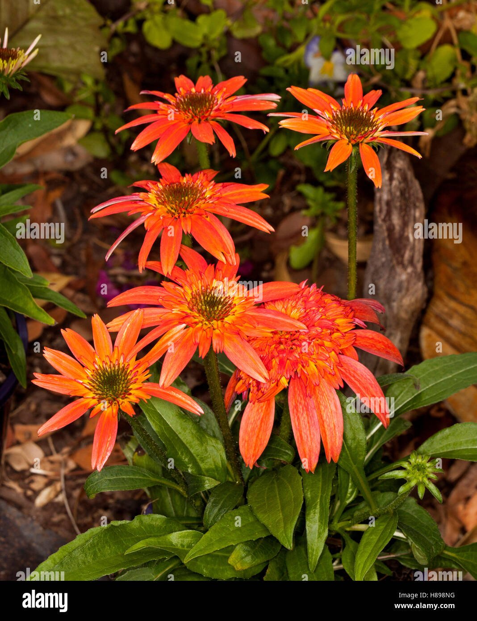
The breadth of the green stem at [351, 224] is about 0.4 centimeters.
Based on the photo, the length of the drooping petal at [304, 423] is estimated at 4.1 centimeters.
Measured point to point, the orange coneflower at [207, 314] and the green stem at [351, 224] are 9.6 centimeters apart.
The Euclidean distance from the serrated green leaf at [108, 547] to the drooping petal at [304, 423] measures 11.4 centimeters.
